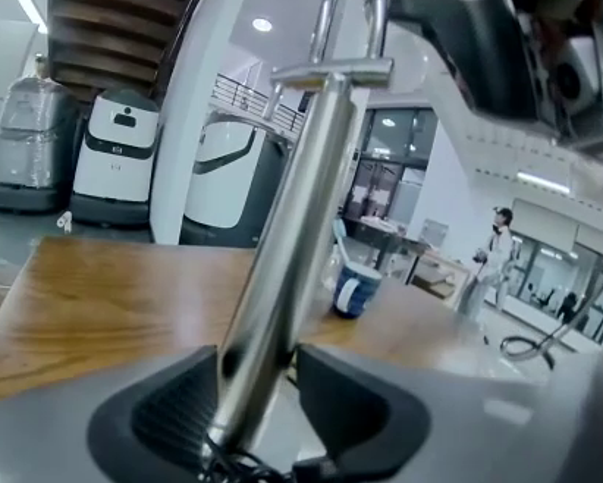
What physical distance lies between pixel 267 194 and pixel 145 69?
1.894 meters

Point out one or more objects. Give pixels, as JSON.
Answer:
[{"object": "post", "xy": [295, 229]}]

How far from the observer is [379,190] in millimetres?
6426

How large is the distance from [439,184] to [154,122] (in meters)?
5.567

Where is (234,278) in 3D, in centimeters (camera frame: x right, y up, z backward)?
(-13.0, -7.3, -41.2)

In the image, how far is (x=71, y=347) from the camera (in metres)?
0.131

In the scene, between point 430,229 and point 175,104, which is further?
point 430,229

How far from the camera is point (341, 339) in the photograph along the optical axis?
33.7 cm

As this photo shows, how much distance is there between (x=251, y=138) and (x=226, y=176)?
32.1 cm

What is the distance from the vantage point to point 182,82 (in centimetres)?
116.9

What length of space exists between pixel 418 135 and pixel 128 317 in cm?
687.9

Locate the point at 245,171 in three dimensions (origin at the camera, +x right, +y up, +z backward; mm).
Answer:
(-372, 489, -1439)

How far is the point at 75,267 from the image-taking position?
0.232 metres

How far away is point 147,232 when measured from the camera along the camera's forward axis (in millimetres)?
1461

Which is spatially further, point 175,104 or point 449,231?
point 449,231

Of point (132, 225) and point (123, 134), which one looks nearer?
point (123, 134)

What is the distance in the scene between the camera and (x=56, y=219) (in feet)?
3.430

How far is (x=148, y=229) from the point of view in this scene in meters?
1.467
